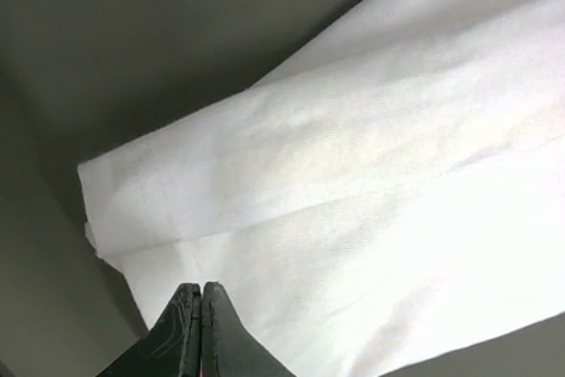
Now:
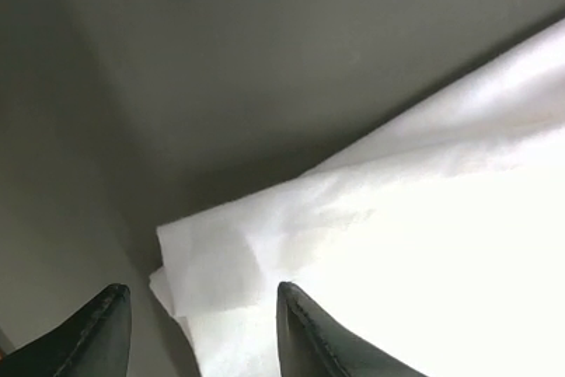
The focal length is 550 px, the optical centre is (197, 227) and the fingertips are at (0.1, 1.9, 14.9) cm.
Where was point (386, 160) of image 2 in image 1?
[318, 71]
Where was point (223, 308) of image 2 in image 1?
[152, 245]
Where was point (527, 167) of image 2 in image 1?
[468, 64]
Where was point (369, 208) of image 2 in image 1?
[302, 124]
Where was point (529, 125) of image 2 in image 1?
[468, 18]
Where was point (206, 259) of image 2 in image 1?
[130, 195]
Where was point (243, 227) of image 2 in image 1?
[168, 157]
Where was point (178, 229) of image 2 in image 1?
[99, 165]
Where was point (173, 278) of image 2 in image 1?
[94, 217]
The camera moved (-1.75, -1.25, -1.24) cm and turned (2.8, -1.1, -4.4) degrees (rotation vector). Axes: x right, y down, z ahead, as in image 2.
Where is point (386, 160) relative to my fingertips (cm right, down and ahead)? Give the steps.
Same point in image 1: (318, 71)
Lens distortion: small
Corrected for the turn = (318, 71) rotated by (-2.8, 1.1, 4.4) degrees = (338, 109)
Disparity in y = 109 − 160 = -51 px
Pixels from centre = 109 − 227 = -118 px
Depth = (focal length × move down − pixels from centre × move ahead) / disparity = (550 × (-1.25) − (-118) × (-1.24)) / (-51) = (-687.5 − 146.32) / (-51) = -833.82 / (-51) = 16.3 cm
Right of the camera = (x − centre x) × depth / focal length = (386 − 197) × 16.3 / 550 = 5.6 cm
Down from the camera = (y − centre y) × depth / focal length = (160 − 227) × 16.3 / 550 = -2.0 cm
Offset = (right, down, depth) − fingertips = (5.6, -2.0, 16.3) − (0.1, 1.9, 14.9) = (5.5, -3.9, 1.4) cm
Would closing now pinch that exact spot? no
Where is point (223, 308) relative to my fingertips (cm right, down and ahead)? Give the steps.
Same point in image 1: (152, 245)
Lens distortion: small
Corrected for the turn = (152, 245) rotated by (-2.8, 1.1, 4.4) degrees = (160, 269)
Disparity in x = 160 − 223 = -63 px
Pixels from centre = 160 − 197 = -37 px
Depth = (focal length × move right − pixels from centre × move ahead) / disparity = (550 × (-1.75) − (-37) × (-1.24)) / (-63) = (-962.5 − 45.88) / (-63) = -1008.38 / (-63) = 16.0 cm
Right of the camera = (x − centre x) × depth / focal length = (223 − 197) × 16.0 / 550 = 0.8 cm
Down from the camera = (y − centre y) × depth / focal length = (308 − 227) × 16.0 / 550 = 2.4 cm
Offset = (right, down, depth) − fingertips = (0.8, 2.4, 16.0) − (0.1, 1.9, 14.9) = (0.7, 0.5, 1.1) cm
Would closing now pinch that exact spot? maybe
